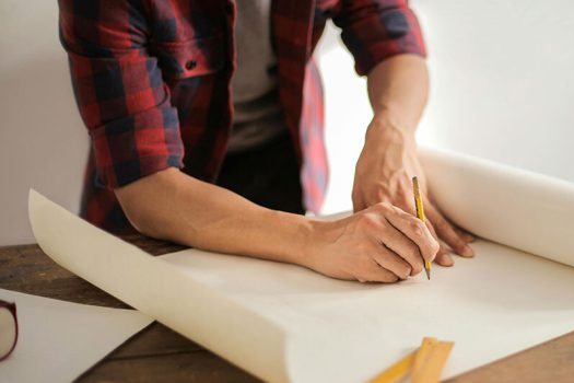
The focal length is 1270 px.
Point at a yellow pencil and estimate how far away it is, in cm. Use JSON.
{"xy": [420, 216], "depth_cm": 189.0}
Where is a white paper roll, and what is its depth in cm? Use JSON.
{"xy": [566, 222], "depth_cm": 187.7}
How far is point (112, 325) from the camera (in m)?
1.690
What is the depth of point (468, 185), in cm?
200.4
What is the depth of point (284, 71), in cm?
236.1
